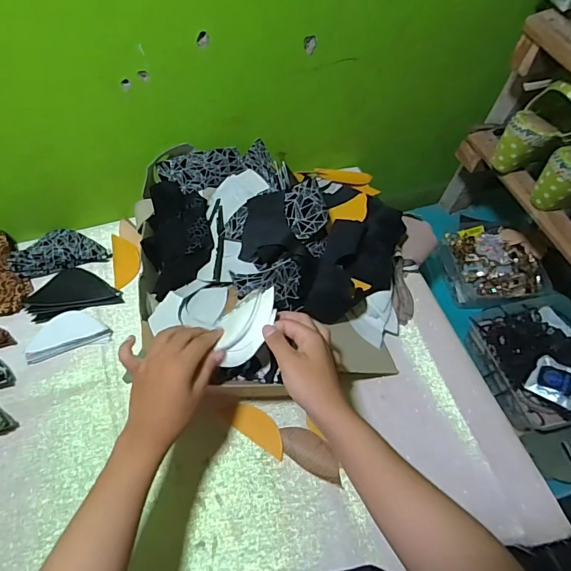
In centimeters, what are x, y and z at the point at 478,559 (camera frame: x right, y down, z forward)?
(15.2, 21.8, 38.6)

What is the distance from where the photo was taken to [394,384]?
65.2 cm

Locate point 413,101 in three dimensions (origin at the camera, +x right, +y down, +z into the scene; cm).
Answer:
(22.2, -32.6, 77.1)

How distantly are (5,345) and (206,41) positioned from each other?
1.692ft

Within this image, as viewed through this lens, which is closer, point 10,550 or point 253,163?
point 10,550

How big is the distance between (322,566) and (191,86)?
61.9 cm

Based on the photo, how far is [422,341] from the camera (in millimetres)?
680

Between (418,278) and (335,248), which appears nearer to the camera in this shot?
(335,248)

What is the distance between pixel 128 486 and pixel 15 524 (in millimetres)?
263

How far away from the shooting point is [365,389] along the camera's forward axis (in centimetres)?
65.3

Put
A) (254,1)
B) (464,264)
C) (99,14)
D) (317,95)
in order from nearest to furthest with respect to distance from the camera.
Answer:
1. (99,14)
2. (254,1)
3. (317,95)
4. (464,264)

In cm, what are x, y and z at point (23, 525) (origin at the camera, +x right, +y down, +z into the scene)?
(-31.8, 28.8, 52.3)

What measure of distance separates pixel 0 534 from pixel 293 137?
684 mm

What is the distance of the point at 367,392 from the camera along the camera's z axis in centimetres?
65.2

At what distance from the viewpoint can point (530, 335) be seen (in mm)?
801

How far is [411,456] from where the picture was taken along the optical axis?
628 mm

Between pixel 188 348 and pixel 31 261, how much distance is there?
38.2cm

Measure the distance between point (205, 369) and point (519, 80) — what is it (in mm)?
668

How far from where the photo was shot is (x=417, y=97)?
76.4 centimetres

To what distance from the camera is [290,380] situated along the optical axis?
0.44 m

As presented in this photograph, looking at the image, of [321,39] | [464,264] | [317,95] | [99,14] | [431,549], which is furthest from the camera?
[464,264]

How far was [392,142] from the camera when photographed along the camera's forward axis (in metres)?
0.86

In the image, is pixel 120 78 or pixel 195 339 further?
pixel 120 78
